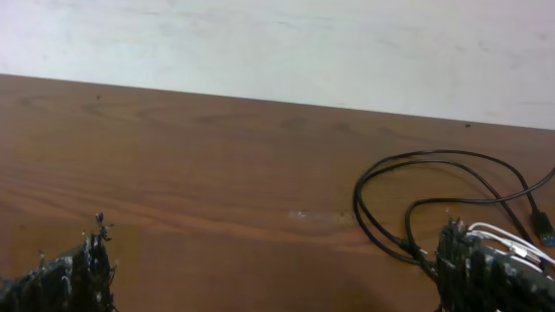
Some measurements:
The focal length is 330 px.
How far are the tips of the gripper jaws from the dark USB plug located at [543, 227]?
From the end effector fingertips to the dark USB plug located at [543, 227] it is 0.402 metres.

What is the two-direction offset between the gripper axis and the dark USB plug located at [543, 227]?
The alignment correction needed for the dark USB plug located at [543, 227] in the gripper frame is 0.301 metres right and 0.155 metres down.

